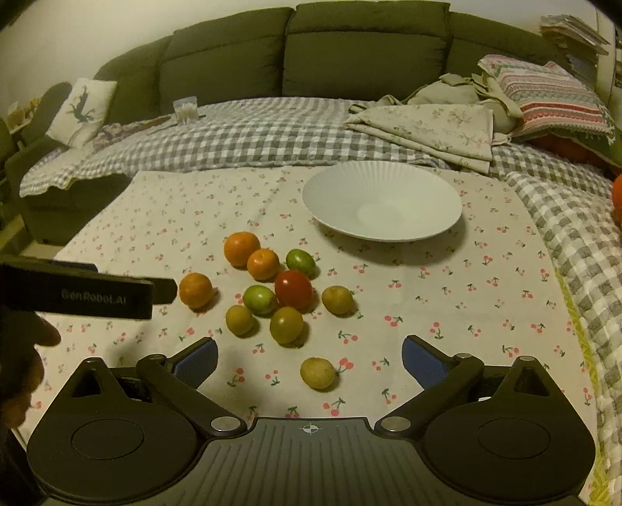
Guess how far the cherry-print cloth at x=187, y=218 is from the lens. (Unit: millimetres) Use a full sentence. Looking through the camera, the cherry-print cloth at x=187, y=218 is about 431 mm away.
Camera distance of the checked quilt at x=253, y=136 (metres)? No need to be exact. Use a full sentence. Looking through the camera, the checked quilt at x=253, y=136 is about 0.55 m away.
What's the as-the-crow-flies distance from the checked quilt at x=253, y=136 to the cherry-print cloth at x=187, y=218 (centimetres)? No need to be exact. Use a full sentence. The direct distance between the checked quilt at x=253, y=136 and the cherry-print cloth at x=187, y=218 works out to 24 cm.
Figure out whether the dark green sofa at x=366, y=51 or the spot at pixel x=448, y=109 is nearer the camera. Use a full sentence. In the depth comparison of the spot at pixel x=448, y=109 and the dark green sofa at x=366, y=51, the closer one is the spot at pixel x=448, y=109.
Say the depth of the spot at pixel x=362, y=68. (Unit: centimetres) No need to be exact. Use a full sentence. The distance between the lens and the spot at pixel x=362, y=68 is 79 cm.
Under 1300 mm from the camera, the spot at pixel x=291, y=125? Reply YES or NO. YES
